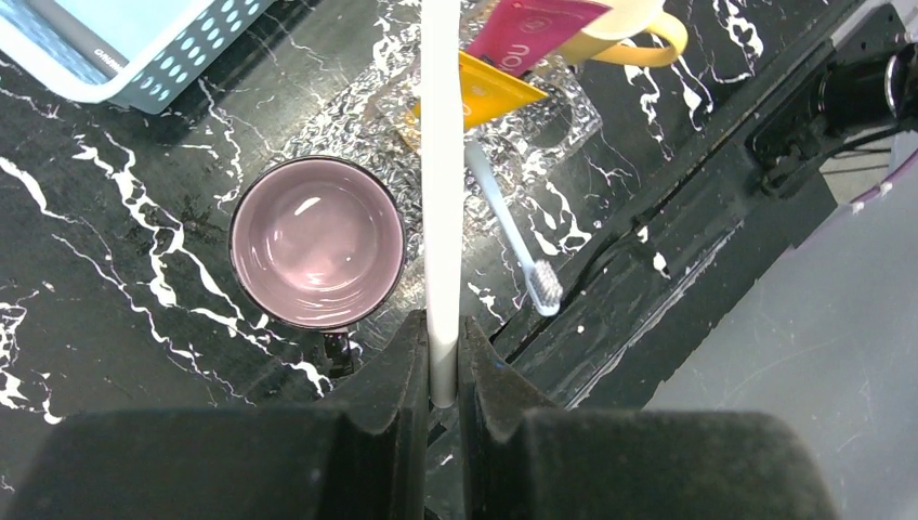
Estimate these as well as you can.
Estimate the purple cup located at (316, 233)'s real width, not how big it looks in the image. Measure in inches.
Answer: 3.4in
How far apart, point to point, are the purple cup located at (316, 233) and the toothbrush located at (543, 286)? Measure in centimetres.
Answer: 17.8cm
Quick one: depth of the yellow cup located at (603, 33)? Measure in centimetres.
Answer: 25.0cm
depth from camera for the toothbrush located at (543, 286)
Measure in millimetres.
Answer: 203mm
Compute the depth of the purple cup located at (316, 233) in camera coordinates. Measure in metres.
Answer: 0.319m
